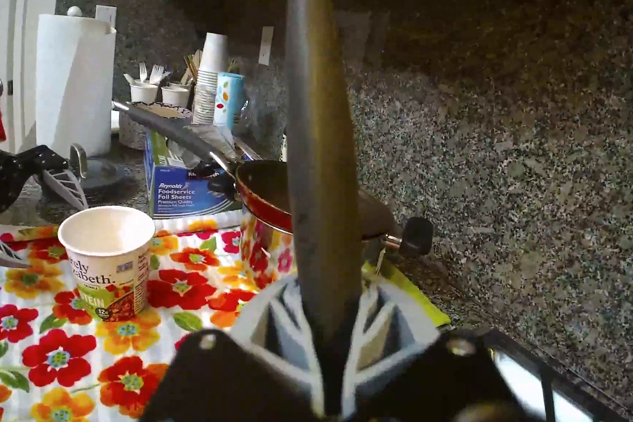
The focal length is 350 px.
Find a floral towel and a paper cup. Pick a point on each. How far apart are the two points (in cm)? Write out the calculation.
Floral towel: pixel (32, 380), depth ≈ 24.2 cm
Paper cup: pixel (107, 239), depth ≈ 35.4 cm
Difference across the image ≈ 10.4 cm
Depth difference = 35.4 - 24.2 = 11.2 cm
Straight-line distance = sqrt(difference across the image^2 + depth difference^2) = sqrt(10.4^2 + 11.2^2) = 15.3 cm
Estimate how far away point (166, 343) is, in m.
0.325
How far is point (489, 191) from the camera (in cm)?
47.8
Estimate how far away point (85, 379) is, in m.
0.262
